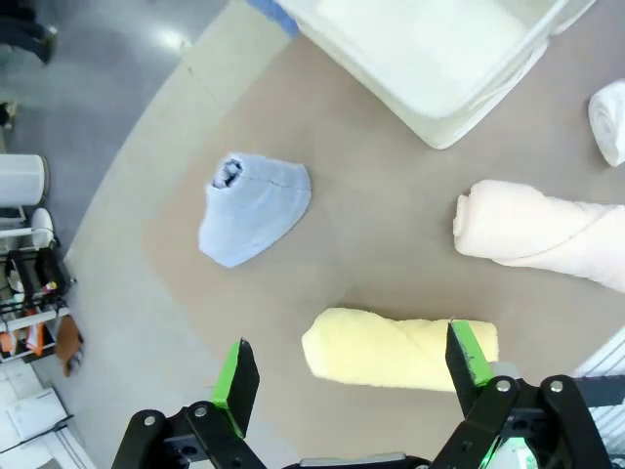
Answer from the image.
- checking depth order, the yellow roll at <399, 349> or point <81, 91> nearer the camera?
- That's the yellow roll at <399, 349>.
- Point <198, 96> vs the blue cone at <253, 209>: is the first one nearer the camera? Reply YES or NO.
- NO
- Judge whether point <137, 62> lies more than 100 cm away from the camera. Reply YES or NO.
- YES
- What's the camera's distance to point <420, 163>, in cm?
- The camera is 40.6 cm from point <420, 163>.
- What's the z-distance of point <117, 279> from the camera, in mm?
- Around 1869 mm.
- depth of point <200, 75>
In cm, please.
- Depth: 151.4 cm.
